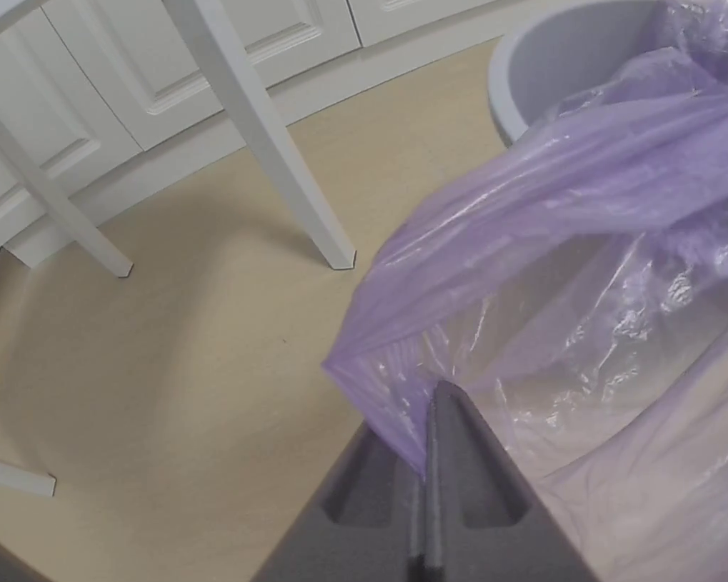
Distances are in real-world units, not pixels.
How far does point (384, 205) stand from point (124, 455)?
436 millimetres

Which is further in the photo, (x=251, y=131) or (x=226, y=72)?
(x=251, y=131)

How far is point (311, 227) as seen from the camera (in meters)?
0.36

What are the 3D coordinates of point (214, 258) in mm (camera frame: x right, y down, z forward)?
(-205, -38, 501)

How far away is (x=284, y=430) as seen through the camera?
1.179ft

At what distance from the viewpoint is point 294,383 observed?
38.0 cm

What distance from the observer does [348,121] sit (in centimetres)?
56.3

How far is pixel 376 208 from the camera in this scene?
0.46 meters

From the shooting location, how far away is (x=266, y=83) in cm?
52.1

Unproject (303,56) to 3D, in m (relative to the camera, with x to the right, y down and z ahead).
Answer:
(-0.106, -0.356, 0.501)

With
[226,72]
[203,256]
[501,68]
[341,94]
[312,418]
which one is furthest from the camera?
[341,94]

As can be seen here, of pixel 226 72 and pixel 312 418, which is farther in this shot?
pixel 312 418

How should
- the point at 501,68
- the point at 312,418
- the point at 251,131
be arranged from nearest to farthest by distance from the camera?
1. the point at 501,68
2. the point at 251,131
3. the point at 312,418

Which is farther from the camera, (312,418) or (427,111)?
(427,111)

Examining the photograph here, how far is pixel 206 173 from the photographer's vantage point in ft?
2.00

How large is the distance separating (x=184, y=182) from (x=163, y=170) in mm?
44

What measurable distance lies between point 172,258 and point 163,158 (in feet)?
0.63

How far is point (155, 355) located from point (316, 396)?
23.3cm

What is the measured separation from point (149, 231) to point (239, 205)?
0.588ft

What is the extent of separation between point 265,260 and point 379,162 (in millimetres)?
203

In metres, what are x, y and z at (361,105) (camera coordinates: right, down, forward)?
(-0.010, -0.310, 0.573)

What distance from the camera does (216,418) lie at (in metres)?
0.39

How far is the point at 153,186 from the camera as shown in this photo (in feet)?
2.03
